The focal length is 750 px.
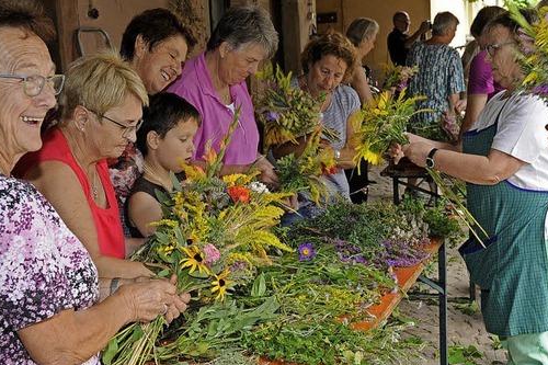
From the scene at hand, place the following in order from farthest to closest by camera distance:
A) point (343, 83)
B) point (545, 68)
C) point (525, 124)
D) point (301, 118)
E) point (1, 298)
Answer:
point (343, 83) > point (301, 118) > point (525, 124) > point (545, 68) > point (1, 298)

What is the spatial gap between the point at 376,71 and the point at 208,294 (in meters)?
14.6

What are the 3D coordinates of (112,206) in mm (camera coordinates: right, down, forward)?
(-577, 86, 2659)

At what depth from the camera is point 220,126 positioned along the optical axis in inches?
153

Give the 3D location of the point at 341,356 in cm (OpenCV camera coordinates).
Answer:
(20, 53, 226)

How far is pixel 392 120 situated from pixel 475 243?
71 centimetres

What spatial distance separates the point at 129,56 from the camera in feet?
11.7

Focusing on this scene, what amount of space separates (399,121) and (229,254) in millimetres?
1577

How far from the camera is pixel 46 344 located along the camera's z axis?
1.70 m

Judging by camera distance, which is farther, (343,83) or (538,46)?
(343,83)

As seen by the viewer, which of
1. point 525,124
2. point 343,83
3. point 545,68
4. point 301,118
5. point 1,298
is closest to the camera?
point 1,298

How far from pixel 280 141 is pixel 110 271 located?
1.93 metres

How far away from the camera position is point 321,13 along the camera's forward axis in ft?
56.2

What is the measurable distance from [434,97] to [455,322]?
2765 mm

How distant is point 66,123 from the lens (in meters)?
2.51

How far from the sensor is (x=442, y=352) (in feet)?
13.7

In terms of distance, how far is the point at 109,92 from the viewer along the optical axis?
2.51 m

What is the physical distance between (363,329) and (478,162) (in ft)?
3.70

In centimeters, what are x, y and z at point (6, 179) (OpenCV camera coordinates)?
(-61, -1, 169)

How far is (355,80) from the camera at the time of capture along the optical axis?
618 cm

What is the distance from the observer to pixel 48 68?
6.18 ft

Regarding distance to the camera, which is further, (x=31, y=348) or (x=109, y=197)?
(x=109, y=197)

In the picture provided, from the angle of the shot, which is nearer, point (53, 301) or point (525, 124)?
point (53, 301)
